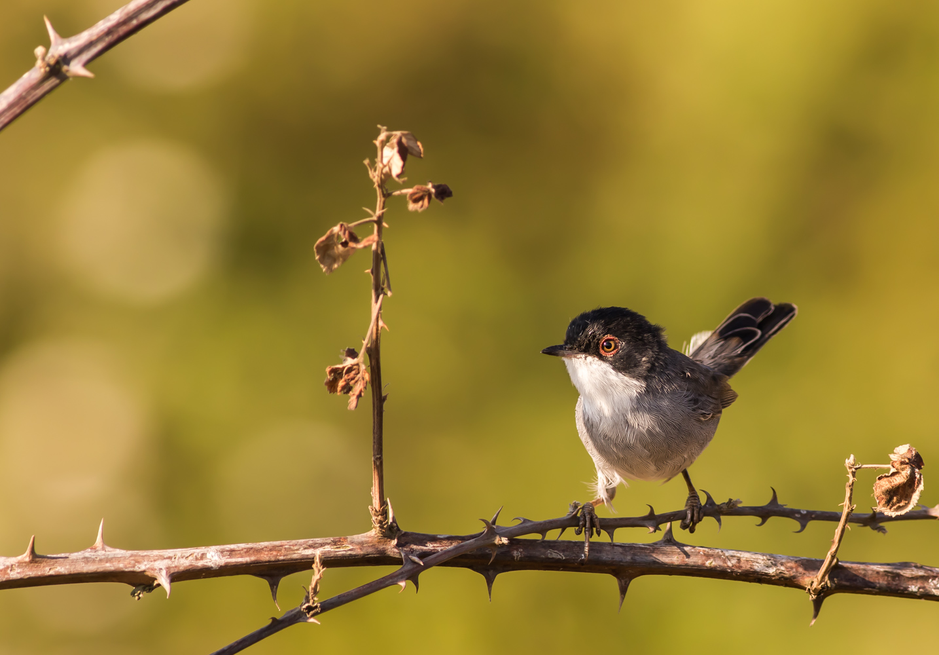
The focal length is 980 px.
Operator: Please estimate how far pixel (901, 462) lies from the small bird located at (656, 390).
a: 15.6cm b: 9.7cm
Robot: b
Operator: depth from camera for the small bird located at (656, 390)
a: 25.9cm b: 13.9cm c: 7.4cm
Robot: a
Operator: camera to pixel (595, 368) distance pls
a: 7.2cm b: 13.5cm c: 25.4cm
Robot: c
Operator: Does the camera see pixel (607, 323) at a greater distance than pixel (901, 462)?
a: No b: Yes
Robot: b
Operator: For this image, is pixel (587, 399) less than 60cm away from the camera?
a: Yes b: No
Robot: a
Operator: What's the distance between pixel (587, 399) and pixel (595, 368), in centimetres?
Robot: 1.0cm
